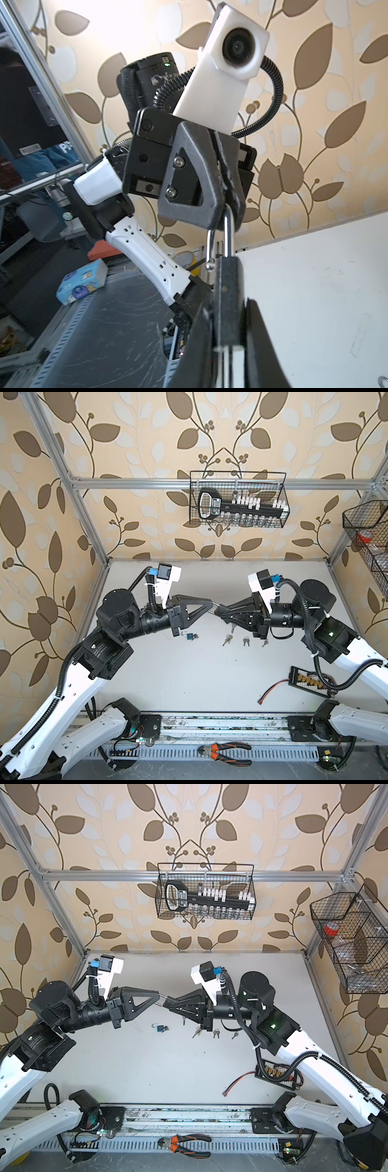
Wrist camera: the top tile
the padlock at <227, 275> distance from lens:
85mm
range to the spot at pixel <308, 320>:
457mm
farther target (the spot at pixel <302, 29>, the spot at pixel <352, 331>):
the spot at pixel <302, 29>
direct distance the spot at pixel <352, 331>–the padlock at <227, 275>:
502mm
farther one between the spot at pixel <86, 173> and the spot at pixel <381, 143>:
the spot at pixel <381, 143>
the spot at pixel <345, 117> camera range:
578mm
